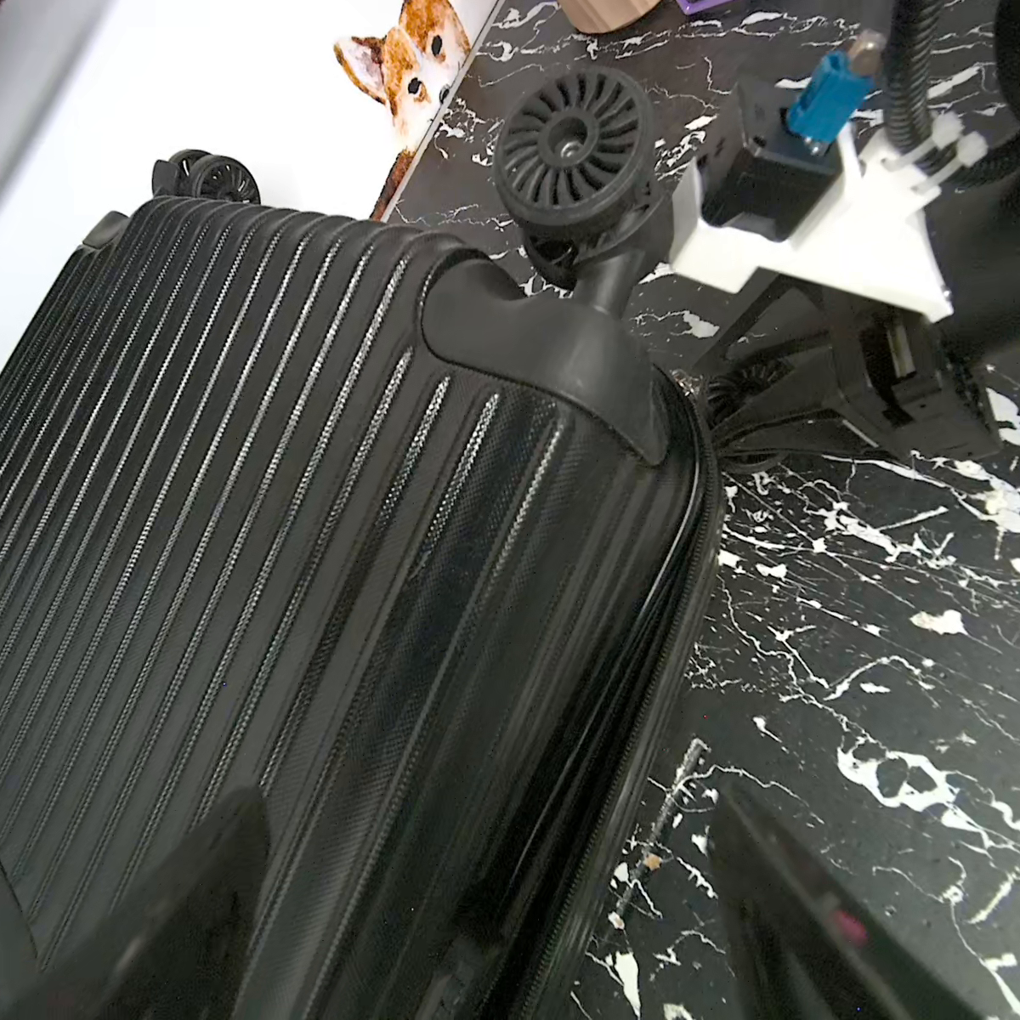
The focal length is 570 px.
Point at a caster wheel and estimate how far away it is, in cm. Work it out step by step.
Position in the image: (574, 154)
Edges: (574, 72), (574, 240)
Span in the image = 240 - 72 = 168 px
Real span: about 4.8 cm
Distance = focal length * real span / span in the image = 570 * 4.8 / 168 = 16.3 cm
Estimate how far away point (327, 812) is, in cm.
15.9
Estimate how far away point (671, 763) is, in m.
0.303
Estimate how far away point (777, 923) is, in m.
0.078
